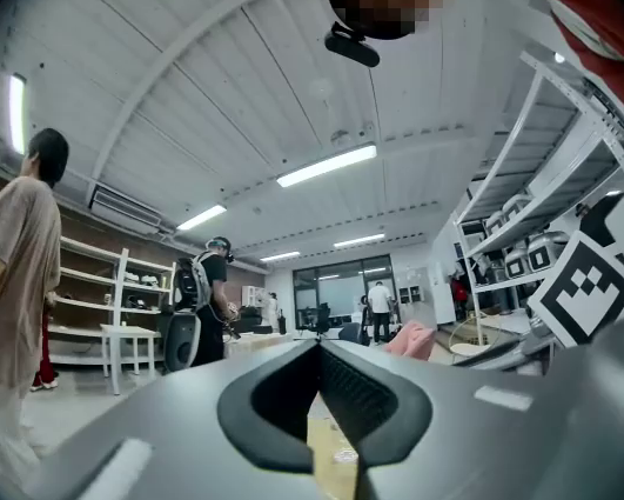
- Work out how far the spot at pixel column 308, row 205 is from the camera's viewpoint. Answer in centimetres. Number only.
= 351.6
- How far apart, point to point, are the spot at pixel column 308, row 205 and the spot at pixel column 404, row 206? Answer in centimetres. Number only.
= 216.1
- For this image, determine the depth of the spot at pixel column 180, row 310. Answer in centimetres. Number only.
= 123.9
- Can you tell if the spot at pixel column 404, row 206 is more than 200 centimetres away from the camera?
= Yes
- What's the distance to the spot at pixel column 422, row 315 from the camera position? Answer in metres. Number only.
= 4.507
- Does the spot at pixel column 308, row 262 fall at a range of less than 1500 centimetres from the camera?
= Yes
